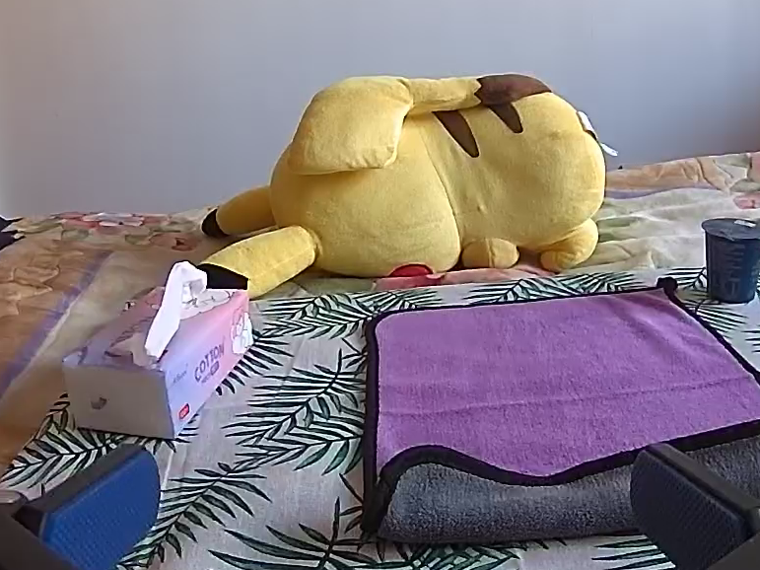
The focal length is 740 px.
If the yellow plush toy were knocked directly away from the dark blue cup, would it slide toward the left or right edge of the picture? left
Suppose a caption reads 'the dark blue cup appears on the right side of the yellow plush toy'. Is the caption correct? yes
